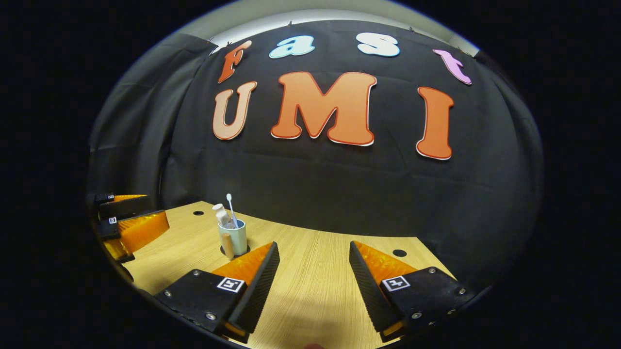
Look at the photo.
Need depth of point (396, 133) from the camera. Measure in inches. 17.1in
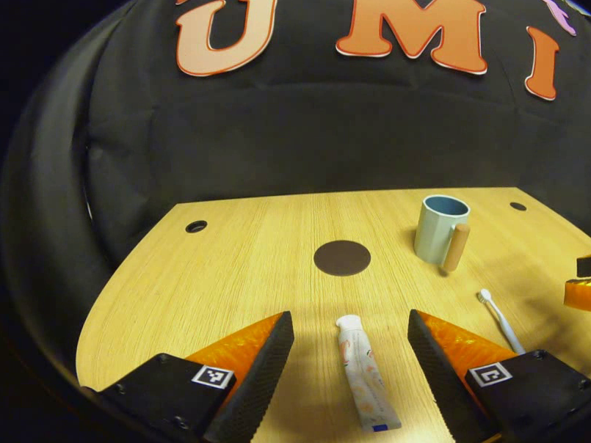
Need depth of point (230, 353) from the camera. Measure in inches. 3.8in
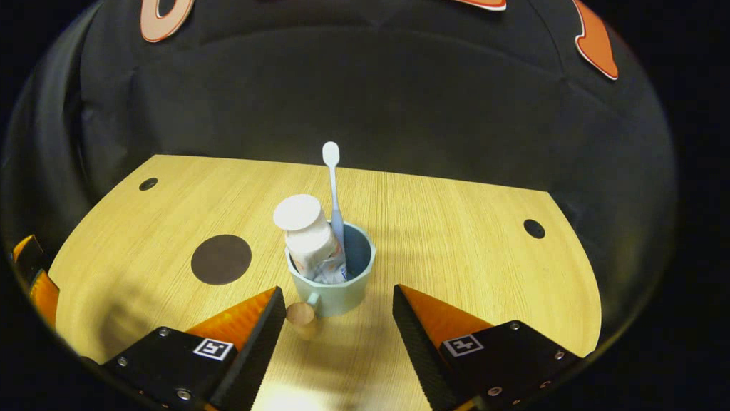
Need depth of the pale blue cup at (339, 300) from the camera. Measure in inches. 7.1in
